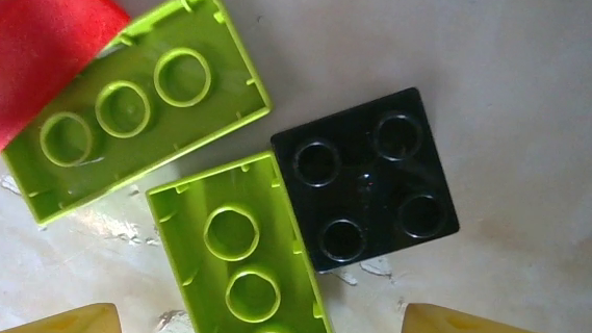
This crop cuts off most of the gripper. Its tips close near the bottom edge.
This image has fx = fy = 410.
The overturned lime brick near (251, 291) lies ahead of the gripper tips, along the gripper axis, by one centimetre.
